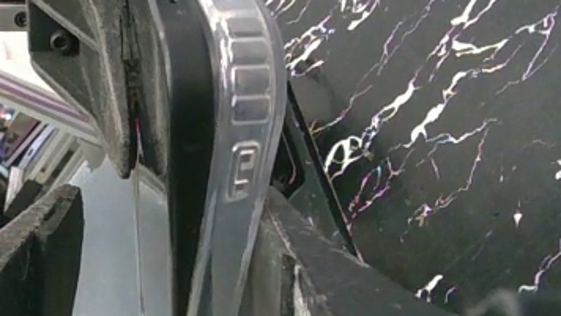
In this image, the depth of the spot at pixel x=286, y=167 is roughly 54.0 cm.
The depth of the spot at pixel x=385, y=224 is 43.3 cm.
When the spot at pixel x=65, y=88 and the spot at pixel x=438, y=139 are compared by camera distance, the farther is the spot at pixel x=438, y=139.
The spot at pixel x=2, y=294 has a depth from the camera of 8.3 cm.
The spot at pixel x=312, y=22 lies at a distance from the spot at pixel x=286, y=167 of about 14.0 cm.
